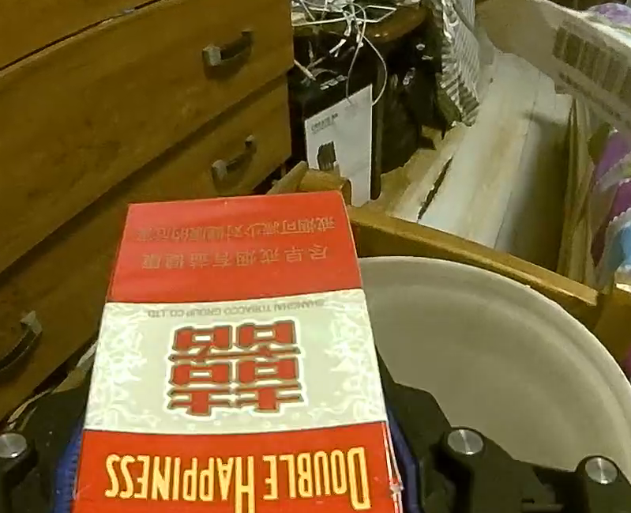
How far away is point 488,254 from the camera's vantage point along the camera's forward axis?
0.302 metres

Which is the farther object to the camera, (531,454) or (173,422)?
(531,454)

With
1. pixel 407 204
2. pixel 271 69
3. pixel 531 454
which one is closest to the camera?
pixel 531 454

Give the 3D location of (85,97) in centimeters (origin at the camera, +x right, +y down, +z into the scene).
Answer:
(-23.9, -16.8, 45.0)

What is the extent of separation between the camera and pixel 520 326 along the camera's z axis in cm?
26.1

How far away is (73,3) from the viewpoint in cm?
39.6

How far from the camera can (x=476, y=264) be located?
0.989 feet

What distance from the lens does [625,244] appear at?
36.8 centimetres

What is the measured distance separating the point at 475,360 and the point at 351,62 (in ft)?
2.520

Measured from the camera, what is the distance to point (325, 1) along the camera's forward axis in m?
0.972

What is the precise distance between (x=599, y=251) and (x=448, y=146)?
3.335 feet

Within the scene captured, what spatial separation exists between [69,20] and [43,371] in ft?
1.389

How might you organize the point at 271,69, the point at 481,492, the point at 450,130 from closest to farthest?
the point at 481,492
the point at 271,69
the point at 450,130

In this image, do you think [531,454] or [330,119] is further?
[330,119]

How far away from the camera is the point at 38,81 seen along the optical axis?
1.283ft

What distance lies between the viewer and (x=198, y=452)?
0.078 metres

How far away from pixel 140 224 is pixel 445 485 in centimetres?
9.0

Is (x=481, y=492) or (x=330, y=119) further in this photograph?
(x=330, y=119)

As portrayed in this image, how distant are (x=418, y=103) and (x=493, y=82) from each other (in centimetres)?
77.9

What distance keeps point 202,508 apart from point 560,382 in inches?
9.32

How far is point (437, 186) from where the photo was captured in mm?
1262

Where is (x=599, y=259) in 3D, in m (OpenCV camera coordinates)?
(0.299, 0.007, 0.445)

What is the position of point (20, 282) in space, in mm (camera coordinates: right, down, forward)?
(-320, 32, 461)
